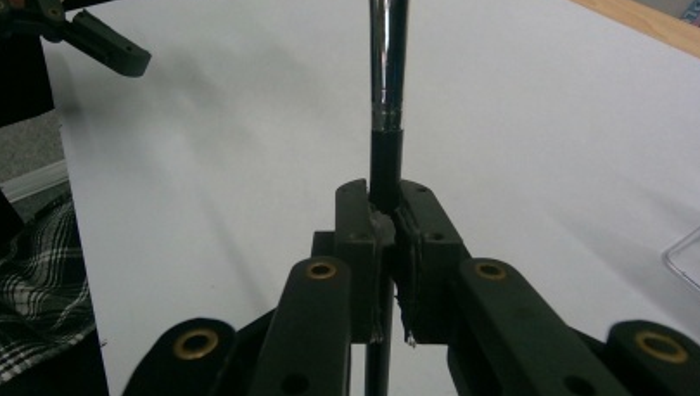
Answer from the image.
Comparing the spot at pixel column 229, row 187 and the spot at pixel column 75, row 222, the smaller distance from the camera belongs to the spot at pixel column 229, row 187.
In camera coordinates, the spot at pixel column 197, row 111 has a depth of 307 millimeters.
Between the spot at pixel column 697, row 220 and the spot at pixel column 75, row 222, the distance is 489 millimeters.
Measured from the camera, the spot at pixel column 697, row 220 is 234 millimeters away.
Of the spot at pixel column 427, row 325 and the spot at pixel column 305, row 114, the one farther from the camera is the spot at pixel column 305, row 114.
